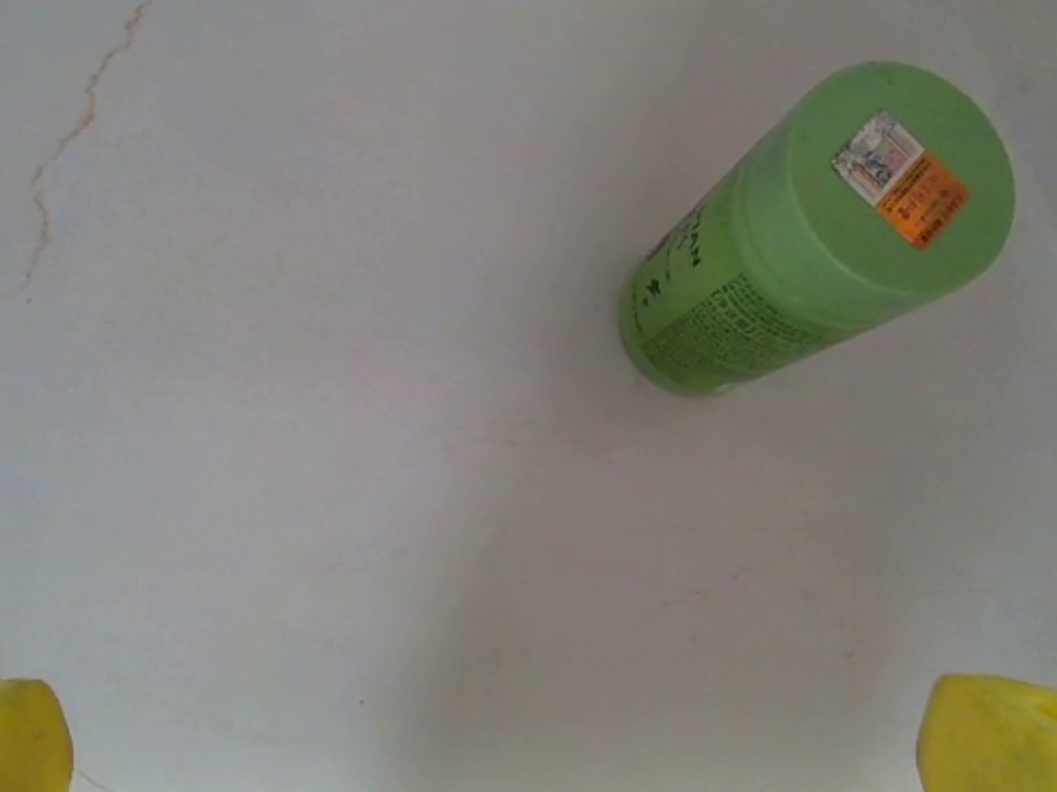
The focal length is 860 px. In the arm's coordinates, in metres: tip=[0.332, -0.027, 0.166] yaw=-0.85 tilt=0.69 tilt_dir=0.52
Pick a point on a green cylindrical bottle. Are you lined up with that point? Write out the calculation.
Green cylindrical bottle: pixel (869, 206)
Where the gripper would land if it went straight down: (406, 648)
Error right in the picture: about 0.082 m
Error up in the picture: about 0.085 m
Picture right, in the arm's axes = (cos(yaw), sin(yaw)) = (cos(-0.85), sin(-0.85)) = (0.660, -0.751)
Picture up, in the arm's axes = (-sin(yaw), cos(yaw)) = (0.751, 0.660)
Move = error right * picture right + error up * picture up = 0.082 * (0.660, -0.751) + 0.085 * (0.751, 0.660) = (0.118, -0.005) m
Target = tip + move = (0.332, -0.027) + (0.118, -0.005) = (0.450, -0.032) m
Distance to move = sqrt(0.118^2 + (-0.005)^2) = 0.118 m
Lined up (within 0.02 m)? 0.118 >= 0.02, so no
